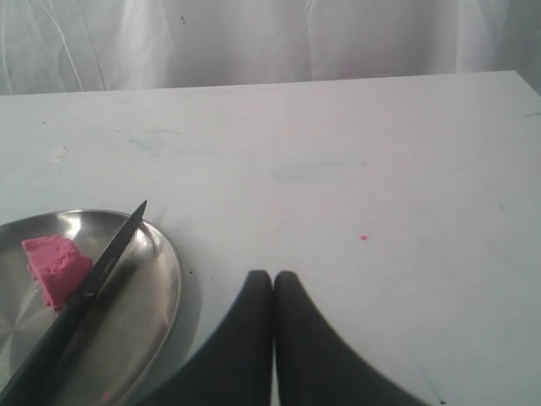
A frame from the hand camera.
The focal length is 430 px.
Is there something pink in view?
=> Yes, there is.
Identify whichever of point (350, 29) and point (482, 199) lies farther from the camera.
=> The farther one is point (350, 29).
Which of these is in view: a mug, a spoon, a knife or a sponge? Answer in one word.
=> Knife
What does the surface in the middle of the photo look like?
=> It is a flat white tabletop with a few small marks and smudges.
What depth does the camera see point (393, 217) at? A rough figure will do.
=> I'd estimate 39 centimeters.
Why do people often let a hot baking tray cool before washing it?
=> It could burn their hands, and sudden cold water can make the metal warp.
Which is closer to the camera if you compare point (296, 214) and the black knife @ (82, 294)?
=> The black knife @ (82, 294).
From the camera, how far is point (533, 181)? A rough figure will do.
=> About 42 centimeters from the camera.
